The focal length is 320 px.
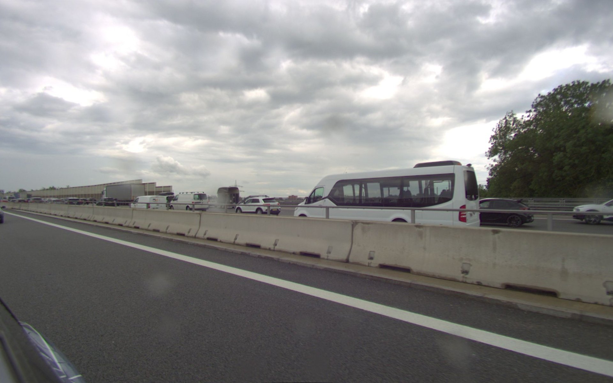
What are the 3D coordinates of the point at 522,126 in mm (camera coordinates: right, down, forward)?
(32511, -9144, 46834)

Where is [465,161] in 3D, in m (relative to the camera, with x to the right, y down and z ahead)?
(5.62, -0.98, 10.92)

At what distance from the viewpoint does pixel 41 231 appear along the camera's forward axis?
46.7 feet

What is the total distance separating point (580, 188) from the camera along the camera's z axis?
41331mm

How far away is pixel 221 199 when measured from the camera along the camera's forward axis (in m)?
40.3

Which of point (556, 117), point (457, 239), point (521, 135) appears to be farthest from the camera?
point (521, 135)

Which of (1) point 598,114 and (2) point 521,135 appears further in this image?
(2) point 521,135

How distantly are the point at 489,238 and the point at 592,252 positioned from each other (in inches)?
45.0

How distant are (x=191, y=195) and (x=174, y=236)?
68.7 ft

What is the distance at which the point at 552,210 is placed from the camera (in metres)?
5.53

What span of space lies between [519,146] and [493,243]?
4576 centimetres

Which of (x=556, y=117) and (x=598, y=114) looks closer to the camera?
(x=598, y=114)

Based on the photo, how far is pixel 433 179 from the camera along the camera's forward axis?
42.5 feet

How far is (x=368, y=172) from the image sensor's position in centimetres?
1337

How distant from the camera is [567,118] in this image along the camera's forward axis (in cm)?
3930

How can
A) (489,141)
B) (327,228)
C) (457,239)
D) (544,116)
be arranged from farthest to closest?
(489,141) → (544,116) → (327,228) → (457,239)

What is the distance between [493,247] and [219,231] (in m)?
7.25

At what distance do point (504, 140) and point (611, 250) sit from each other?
5536 cm

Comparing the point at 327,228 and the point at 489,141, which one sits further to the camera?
the point at 489,141

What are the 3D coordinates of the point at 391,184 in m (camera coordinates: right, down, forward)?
(4.07, -0.27, 14.36)

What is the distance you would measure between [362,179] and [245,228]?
21.1 feet

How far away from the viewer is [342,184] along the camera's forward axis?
14156 millimetres

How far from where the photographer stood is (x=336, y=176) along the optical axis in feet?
47.5
